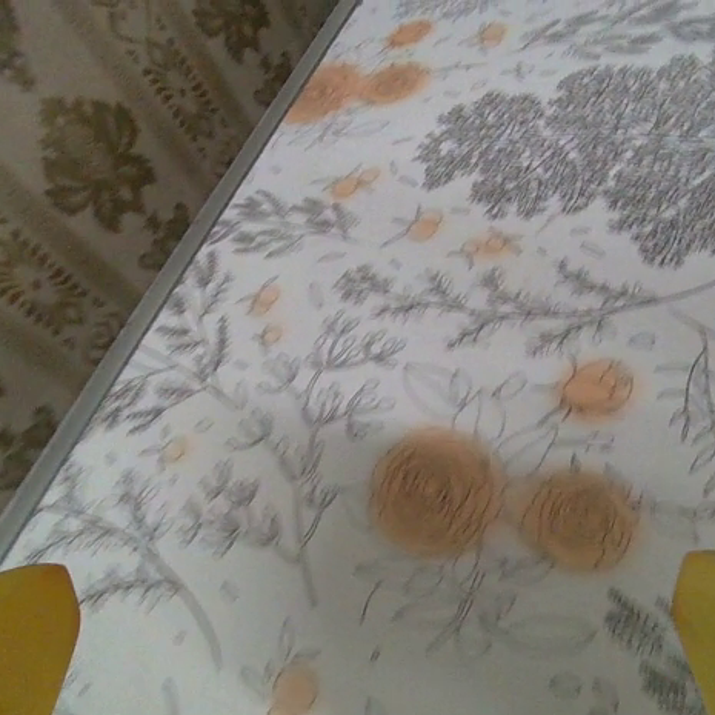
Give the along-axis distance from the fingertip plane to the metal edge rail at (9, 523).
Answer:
Still 14.2 centimetres.
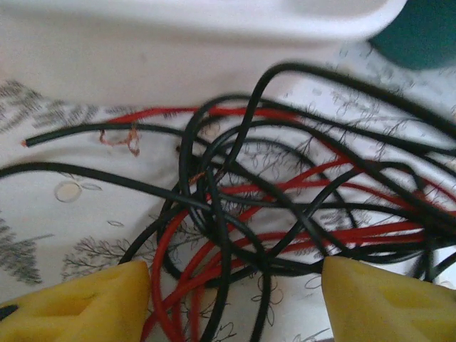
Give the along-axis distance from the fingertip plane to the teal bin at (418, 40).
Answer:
Still 10.5 centimetres.
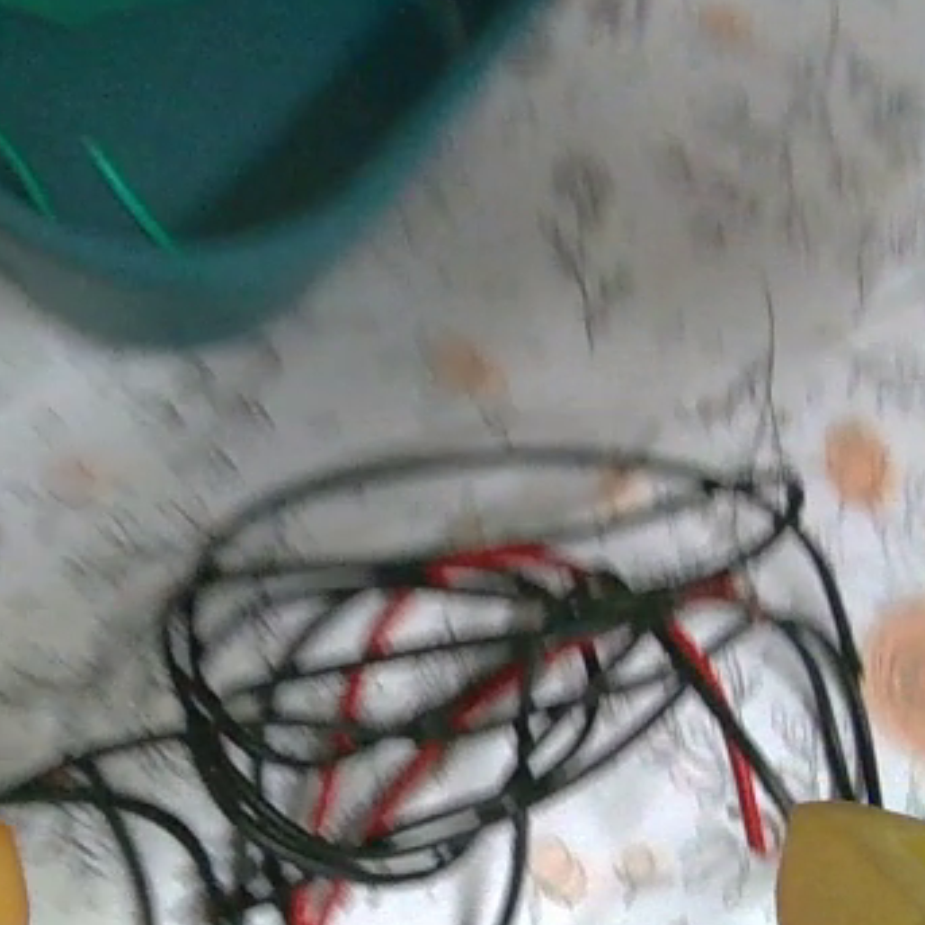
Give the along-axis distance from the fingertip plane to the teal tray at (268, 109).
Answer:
Still 20.6 centimetres.
